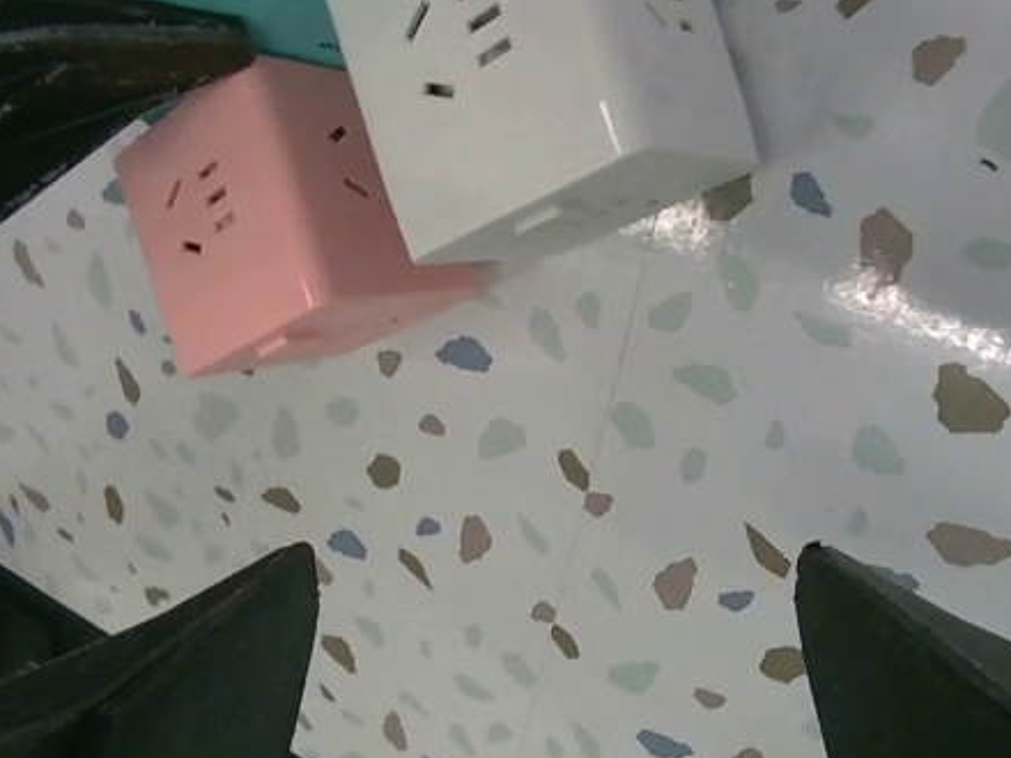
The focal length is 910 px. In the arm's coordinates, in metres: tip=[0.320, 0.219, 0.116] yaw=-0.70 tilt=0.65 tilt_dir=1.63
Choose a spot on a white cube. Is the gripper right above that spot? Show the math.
White cube: at (531, 37)
Spot straight below the gripper: (745, 372)
Gap right in the image ≈ -0.024 m
Gap up in the image ≈ 0.079 m
Image right, in the arm's axes = (cos(yaw), sin(yaw)) = (cos(-0.70), sin(-0.70)) = (0.765, -0.644)
Image up, in the arm's axes = (-sin(yaw), cos(yaw)) = (0.644, 0.765)
Move = gap right × image right + gap up × image up = -0.024 × (0.765, -0.644) + 0.079 × (0.644, 0.765) = (0.033, 0.076) m
Target = tip + move = (0.320, 0.219) + (0.033, 0.076) = (0.353, 0.295) m
Length of the move = √(0.033² + 0.076²) = 0.083 m
Lined up (within 0.02 m)? 0.083 ≥ 0.02, so no
